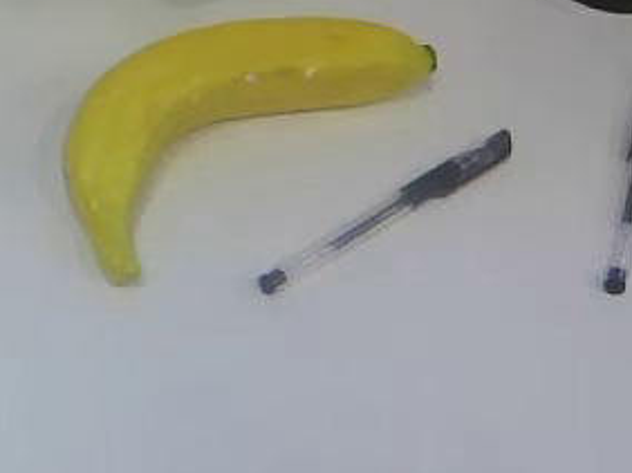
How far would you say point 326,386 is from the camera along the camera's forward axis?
41.6 centimetres

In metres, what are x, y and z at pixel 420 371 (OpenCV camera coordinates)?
(0.040, 0.052, 0.431)

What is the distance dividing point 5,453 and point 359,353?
0.463ft

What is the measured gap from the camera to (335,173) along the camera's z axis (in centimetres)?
49.1

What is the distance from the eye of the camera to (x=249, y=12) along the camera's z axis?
55.1 centimetres

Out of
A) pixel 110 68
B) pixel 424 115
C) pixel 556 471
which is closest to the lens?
pixel 556 471

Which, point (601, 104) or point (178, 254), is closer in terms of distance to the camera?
point (178, 254)

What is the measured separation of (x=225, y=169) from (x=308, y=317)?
8.3 centimetres

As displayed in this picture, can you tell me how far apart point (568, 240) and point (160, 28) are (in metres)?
0.212

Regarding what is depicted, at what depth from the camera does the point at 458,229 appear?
1.586ft

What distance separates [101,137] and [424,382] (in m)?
0.159

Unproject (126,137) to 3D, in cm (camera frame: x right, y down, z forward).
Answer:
(-7.6, -4.0, 44.0)

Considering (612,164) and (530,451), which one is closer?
(530,451)

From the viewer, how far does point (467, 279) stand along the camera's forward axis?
466 millimetres

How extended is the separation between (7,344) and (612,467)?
0.228 m

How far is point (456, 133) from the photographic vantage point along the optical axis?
523 mm

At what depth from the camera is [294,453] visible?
1.292ft

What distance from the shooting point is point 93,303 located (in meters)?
0.417

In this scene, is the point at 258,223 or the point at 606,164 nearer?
the point at 258,223

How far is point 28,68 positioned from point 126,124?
0.266 ft

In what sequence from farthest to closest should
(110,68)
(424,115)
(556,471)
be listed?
(424,115), (110,68), (556,471)

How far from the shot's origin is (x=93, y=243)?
0.427 meters

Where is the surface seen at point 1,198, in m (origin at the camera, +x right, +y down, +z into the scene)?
(-0.129, -0.016, 0.441)
